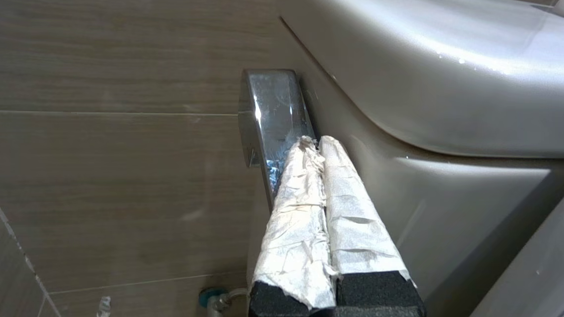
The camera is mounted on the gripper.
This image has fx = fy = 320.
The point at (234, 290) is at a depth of 23.0 in.
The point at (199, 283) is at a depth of 22.1 in.
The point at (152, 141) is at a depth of 16.1 in.
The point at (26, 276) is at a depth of 18.8 in.
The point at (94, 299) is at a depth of 21.5 in.
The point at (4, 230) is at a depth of 17.1 in.
